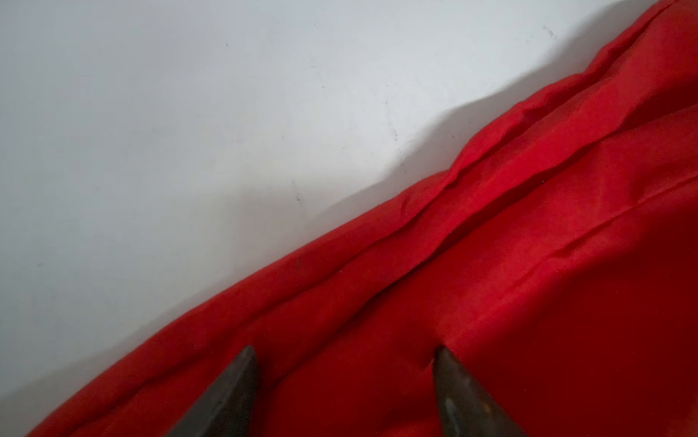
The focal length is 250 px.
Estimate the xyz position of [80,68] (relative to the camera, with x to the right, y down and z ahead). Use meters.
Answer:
(-0.122, -0.064, 0.111)

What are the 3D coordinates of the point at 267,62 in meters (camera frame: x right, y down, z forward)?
(-0.040, -0.072, 0.122)

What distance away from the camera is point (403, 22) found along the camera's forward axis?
0.444 ft

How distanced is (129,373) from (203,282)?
3.5 cm

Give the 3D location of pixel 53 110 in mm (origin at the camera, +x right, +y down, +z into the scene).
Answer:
(-129, -44, 107)

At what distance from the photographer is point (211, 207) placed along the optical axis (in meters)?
0.109

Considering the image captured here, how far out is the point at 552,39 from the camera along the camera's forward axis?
0.479 ft

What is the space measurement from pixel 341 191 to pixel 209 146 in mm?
63

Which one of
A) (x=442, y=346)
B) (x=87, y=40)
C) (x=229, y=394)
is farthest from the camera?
(x=87, y=40)

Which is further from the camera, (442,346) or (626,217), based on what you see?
(626,217)

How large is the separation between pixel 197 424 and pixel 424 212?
9.5 centimetres

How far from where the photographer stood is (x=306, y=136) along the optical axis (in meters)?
0.119

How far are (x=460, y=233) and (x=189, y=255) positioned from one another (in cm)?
11.5

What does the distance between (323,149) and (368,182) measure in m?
0.026

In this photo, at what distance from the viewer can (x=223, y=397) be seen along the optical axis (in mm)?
70

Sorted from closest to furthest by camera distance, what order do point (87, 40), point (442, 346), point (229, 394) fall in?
point (229, 394)
point (442, 346)
point (87, 40)

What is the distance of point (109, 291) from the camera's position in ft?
0.327

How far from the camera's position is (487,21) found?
142 millimetres

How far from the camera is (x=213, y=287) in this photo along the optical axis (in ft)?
0.344

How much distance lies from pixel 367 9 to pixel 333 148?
0.253 ft

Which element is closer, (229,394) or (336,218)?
(229,394)

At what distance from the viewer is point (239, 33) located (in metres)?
0.123

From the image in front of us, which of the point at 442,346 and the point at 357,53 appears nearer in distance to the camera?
the point at 442,346
